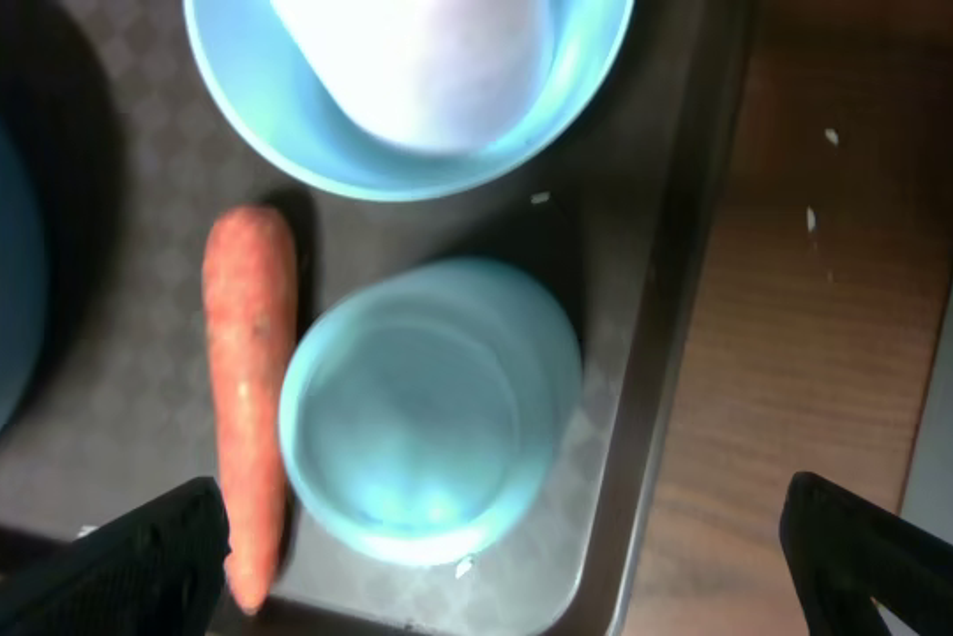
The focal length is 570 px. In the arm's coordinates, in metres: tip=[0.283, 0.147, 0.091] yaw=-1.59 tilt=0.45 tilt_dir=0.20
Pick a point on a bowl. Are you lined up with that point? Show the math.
Bowl: pixel (431, 391)
Going straight down, the gripper lands at: (498, 498)
Error right in the image ≈ -0.012 m
Error up in the image ≈ 0.021 m
Image right, in the arm's axes = (cos(yaw), sin(yaw)) = (cos(-1.59), sin(-1.59)) = (-0.019, -1.000)
Image up, in the arm's axes = (-sin(yaw), cos(yaw)) = (1.000, -0.019)
Move = error right * image right + error up * image up = -0.012 * (-0.019, -1.000) + 0.021 * (1.000, -0.019) = (0.021, 0.012) m
Goal = tip + move = (0.283, 0.147) + (0.021, 0.012) = (0.304, 0.159) m
Distance to move = sqrt(0.021^2 + 0.012^2) = 0.024 m
Lined up (within 0.02 m)? 0.024 >= 0.02, so no
